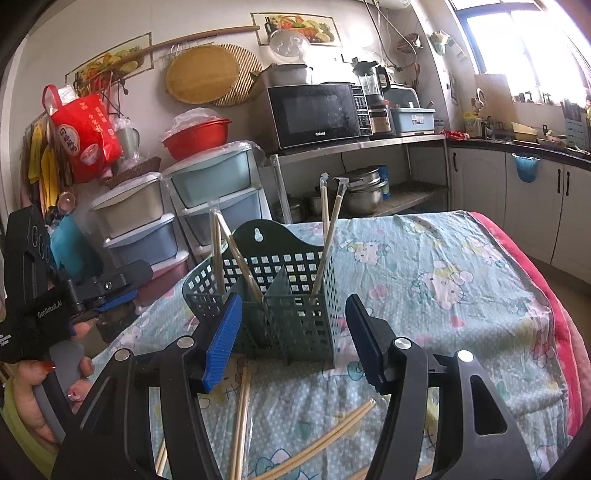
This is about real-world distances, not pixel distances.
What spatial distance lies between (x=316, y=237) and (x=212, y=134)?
0.55m

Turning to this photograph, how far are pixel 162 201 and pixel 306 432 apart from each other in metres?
0.86

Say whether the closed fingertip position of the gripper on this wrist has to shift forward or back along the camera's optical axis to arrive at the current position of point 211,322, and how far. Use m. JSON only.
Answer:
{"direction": "back", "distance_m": 0.037}

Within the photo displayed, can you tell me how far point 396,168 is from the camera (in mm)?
1478

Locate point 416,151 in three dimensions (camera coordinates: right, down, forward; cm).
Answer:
(90.2, -67.0, 138.6)

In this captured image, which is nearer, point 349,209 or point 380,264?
point 380,264

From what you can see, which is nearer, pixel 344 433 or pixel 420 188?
pixel 344 433

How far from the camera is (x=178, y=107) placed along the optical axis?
2.852 feet

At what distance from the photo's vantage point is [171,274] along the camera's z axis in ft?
2.61

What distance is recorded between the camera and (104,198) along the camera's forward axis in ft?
2.00

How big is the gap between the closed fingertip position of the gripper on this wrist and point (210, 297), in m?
0.15

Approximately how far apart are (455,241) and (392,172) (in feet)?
4.09

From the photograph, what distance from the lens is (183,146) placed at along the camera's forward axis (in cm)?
71.7

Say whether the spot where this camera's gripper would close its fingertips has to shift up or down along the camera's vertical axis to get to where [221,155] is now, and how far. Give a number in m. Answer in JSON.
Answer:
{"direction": "up", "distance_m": 0.339}

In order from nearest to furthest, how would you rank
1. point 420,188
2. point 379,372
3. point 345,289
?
1. point 379,372
2. point 345,289
3. point 420,188

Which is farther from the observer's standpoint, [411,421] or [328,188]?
[328,188]

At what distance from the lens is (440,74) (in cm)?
108.8

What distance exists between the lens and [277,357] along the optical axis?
0.26 m

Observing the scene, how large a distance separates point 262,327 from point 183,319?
223mm

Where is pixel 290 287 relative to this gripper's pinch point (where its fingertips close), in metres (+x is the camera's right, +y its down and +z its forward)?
(-0.004, 0.021, 0.156)

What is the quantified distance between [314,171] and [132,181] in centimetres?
94.4

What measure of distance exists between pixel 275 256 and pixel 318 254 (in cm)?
5.5

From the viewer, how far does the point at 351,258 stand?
1.472ft

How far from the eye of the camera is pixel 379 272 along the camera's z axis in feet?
1.25

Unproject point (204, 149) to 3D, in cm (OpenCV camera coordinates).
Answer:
(-32.7, -34.3, 74.3)

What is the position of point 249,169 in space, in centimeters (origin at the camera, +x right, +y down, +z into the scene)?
(-17.0, -28.2, 82.9)

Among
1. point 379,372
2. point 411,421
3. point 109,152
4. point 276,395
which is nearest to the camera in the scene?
point 411,421
